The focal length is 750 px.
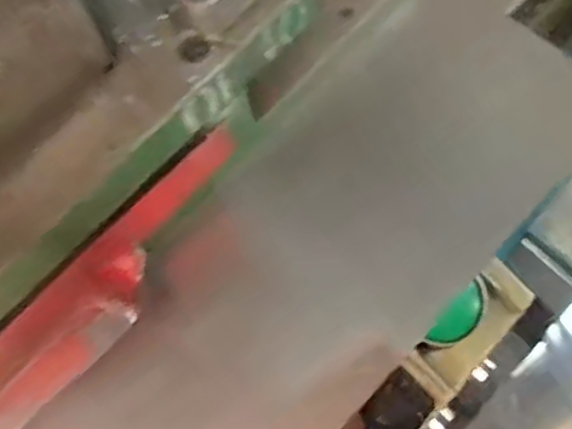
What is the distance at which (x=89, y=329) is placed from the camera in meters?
0.482

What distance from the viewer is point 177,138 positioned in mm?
506

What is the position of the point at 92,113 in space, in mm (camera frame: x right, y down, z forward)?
(-113, -58, 469)

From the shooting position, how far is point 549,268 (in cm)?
104.3

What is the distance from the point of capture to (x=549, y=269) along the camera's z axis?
1038mm

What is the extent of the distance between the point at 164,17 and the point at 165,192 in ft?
0.404

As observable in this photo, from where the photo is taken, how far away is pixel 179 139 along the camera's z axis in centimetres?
50.7

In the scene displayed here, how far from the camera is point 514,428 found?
0.393 meters

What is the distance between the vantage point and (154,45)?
493mm

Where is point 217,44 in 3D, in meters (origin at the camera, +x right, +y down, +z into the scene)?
(-0.041, -0.105, 0.492)

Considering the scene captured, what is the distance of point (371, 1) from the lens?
67.6 centimetres

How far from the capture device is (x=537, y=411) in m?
0.381

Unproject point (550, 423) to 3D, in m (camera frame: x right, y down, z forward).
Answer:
(0.136, 0.107, 0.364)

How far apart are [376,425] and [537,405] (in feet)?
0.650

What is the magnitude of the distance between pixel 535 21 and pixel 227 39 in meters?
0.380
